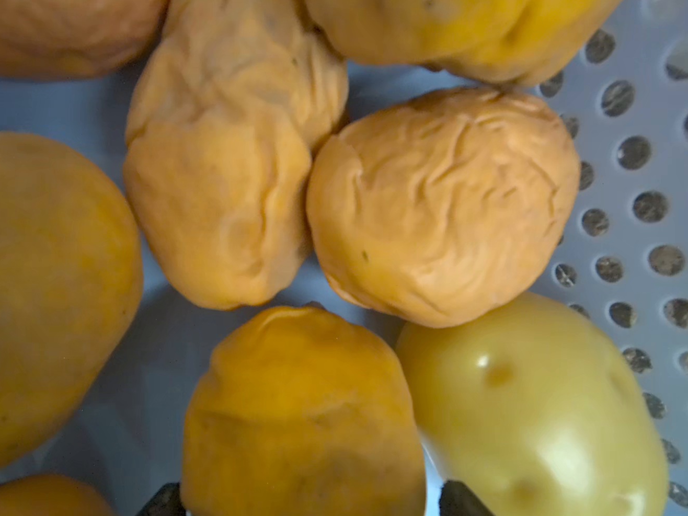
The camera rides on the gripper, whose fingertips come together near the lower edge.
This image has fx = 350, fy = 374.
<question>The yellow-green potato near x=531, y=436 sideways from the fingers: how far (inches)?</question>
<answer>2.3 in to the right, approximately.</answer>
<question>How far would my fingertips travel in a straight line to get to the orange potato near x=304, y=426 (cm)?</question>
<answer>roughly 3.4 cm</answer>
